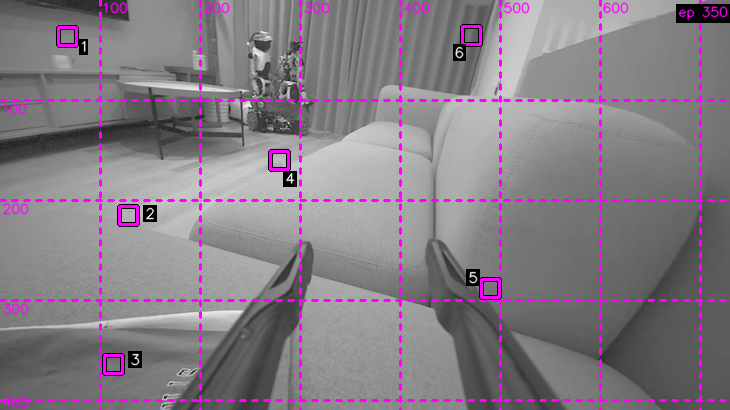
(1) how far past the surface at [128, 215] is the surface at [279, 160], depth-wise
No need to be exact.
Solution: 106 cm.
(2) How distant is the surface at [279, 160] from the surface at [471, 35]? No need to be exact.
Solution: Just about 254 cm.
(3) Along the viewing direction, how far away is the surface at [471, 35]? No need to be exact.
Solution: Approximately 302 cm.
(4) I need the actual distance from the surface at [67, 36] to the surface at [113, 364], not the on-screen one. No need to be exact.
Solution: Somewhere around 277 cm.
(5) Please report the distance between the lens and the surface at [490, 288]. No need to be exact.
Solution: Around 47 cm.
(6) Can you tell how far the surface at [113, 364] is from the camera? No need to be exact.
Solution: Close to 24 cm.
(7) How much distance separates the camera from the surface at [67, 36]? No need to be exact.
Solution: Estimated at 177 cm.
